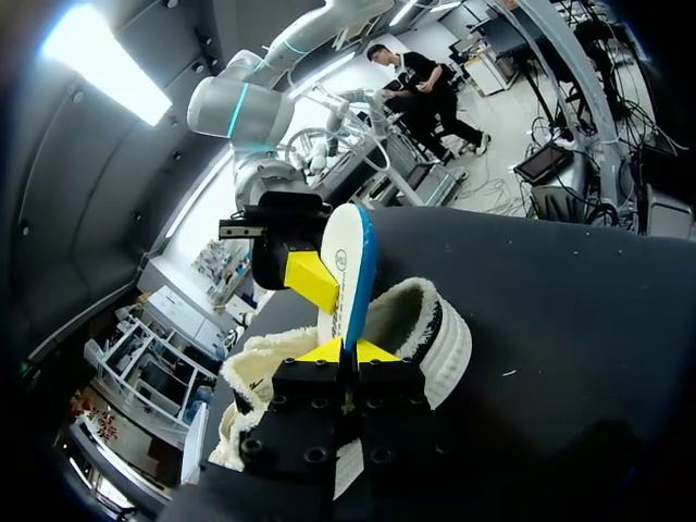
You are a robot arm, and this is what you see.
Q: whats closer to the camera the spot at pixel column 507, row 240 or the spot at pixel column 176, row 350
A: The spot at pixel column 507, row 240.
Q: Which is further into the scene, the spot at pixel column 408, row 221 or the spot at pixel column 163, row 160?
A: The spot at pixel column 163, row 160.
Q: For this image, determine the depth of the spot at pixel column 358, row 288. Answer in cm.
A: Around 11.1 cm.
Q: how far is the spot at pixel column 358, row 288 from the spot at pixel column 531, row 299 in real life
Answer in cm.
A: Around 11.3 cm.
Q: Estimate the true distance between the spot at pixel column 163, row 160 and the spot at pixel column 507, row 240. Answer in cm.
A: Around 476.2 cm.
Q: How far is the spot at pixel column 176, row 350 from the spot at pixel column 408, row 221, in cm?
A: Around 371.3 cm.
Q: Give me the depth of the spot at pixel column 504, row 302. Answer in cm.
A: Around 12.9 cm.
